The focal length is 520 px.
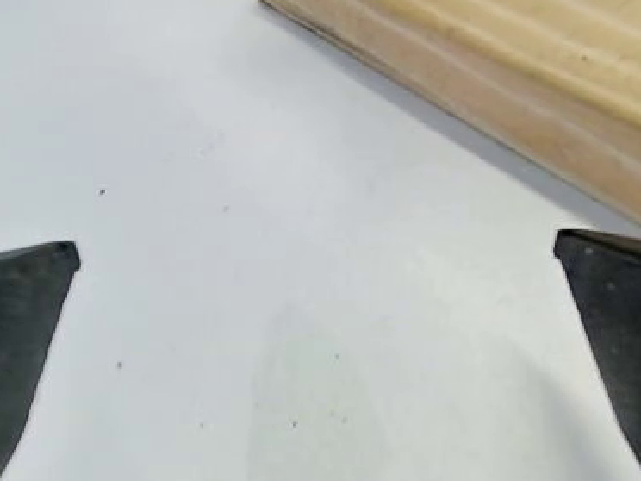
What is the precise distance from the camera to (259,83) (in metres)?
0.215

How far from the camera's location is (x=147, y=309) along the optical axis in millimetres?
162

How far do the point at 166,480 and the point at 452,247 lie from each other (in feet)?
0.327

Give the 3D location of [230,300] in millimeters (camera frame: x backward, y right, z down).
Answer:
(-157, -28, 18)

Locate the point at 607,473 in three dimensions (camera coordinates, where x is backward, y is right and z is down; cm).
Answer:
(-11.3, 5.8, 4.8)

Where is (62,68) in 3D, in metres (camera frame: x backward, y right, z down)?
(-0.254, -0.131, -0.088)

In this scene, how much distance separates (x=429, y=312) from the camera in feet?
0.470

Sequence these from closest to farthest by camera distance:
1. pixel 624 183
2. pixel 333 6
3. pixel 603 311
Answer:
1. pixel 603 311
2. pixel 624 183
3. pixel 333 6

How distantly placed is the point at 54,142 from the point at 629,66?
0.695ft

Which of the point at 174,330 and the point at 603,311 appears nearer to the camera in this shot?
the point at 603,311

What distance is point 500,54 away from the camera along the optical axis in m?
0.145

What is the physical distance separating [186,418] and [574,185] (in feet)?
0.408

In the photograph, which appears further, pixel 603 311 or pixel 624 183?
pixel 624 183

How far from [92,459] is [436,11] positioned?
6.39 inches

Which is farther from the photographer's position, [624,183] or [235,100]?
[235,100]

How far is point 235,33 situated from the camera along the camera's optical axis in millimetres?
241

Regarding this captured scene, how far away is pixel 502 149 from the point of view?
0.560ft

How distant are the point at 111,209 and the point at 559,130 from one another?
151 millimetres

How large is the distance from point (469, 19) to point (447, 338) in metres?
0.092

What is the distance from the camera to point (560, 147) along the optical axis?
14.6 cm

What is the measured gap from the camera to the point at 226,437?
13.4cm

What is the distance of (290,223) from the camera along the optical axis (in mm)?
170

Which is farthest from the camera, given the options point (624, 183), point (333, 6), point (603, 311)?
point (333, 6)
